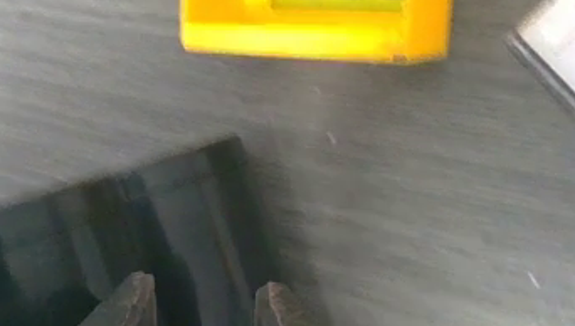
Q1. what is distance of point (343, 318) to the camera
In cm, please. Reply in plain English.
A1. The camera sees point (343, 318) at a depth of 23.3 cm.

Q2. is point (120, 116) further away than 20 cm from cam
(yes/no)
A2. Yes.

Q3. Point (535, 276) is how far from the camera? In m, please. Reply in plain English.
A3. From the lens, point (535, 276) is about 0.204 m away.

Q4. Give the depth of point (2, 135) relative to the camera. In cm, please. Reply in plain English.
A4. The camera sees point (2, 135) at a depth of 29.0 cm.

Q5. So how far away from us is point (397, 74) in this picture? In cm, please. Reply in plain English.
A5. From the viewpoint of this photo, point (397, 74) is 21.1 cm away.

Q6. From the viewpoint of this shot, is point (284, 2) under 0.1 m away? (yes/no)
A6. No.

